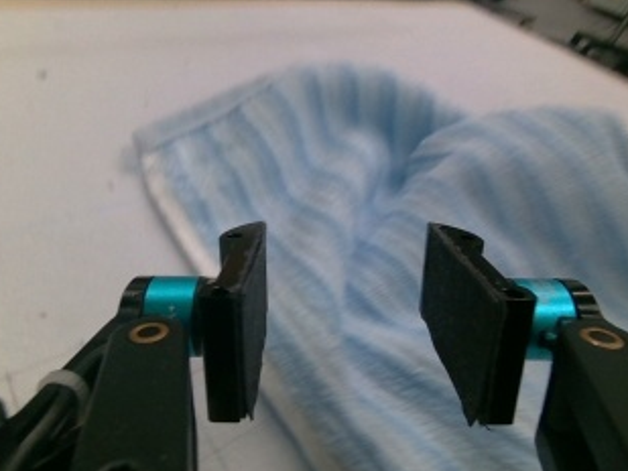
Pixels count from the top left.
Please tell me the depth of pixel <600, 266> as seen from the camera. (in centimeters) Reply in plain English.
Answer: Depth: 19.1 cm.
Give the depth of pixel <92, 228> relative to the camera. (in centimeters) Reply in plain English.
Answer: Estimated at 16.5 cm.
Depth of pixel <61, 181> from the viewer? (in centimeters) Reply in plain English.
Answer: About 17.9 cm from the camera.
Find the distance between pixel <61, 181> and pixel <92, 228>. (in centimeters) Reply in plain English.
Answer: That's roughly 3.1 cm.
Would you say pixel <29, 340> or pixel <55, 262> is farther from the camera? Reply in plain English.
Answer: That's pixel <55, 262>.
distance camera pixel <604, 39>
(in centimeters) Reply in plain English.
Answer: 302.5 cm or so.
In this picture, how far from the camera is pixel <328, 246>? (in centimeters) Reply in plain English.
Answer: Depth: 17.6 cm.
